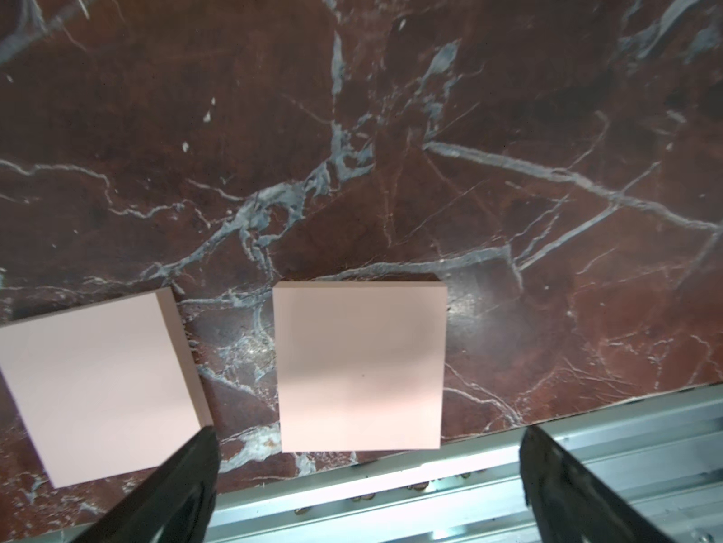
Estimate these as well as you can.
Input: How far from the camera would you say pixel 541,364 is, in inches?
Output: Estimated at 6.0 inches.
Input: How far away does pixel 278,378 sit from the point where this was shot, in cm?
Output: About 14.2 centimeters from the camera.
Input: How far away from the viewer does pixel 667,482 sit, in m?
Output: It's 0.165 meters away.
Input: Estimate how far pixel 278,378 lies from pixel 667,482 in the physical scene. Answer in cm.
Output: Estimated: 21.7 centimeters.
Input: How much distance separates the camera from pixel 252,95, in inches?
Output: Depth: 5.1 inches.
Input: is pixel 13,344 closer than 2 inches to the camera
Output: No.
